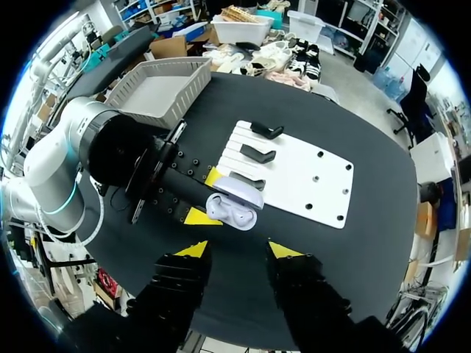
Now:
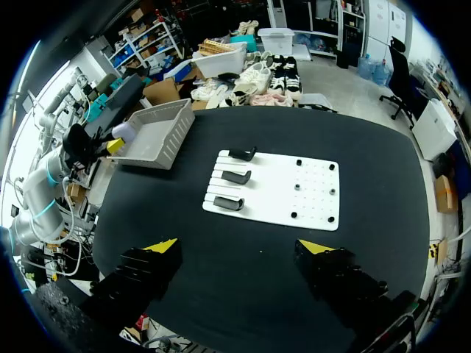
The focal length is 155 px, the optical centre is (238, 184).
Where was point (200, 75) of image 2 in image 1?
[214, 39]
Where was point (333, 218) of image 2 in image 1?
[342, 217]
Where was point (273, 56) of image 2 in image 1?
[297, 40]
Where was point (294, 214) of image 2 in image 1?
[310, 205]
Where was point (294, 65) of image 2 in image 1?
[316, 53]
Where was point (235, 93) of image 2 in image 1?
[253, 64]
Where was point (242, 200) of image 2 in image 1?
[263, 181]
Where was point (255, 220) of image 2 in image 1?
[270, 204]
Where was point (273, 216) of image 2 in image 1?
[288, 204]
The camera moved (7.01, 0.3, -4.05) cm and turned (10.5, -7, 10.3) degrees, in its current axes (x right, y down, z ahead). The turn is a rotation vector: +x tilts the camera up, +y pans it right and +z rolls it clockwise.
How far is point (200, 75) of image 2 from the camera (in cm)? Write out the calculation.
Match in image 1: (214, 39)
Lens distortion: too large to triangulate
Depth by eye ≈ 150.9 cm
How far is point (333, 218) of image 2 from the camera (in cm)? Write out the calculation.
Match in image 1: (342, 217)
Lens distortion: too large to triangulate
Depth by eye ≈ 26.5 cm
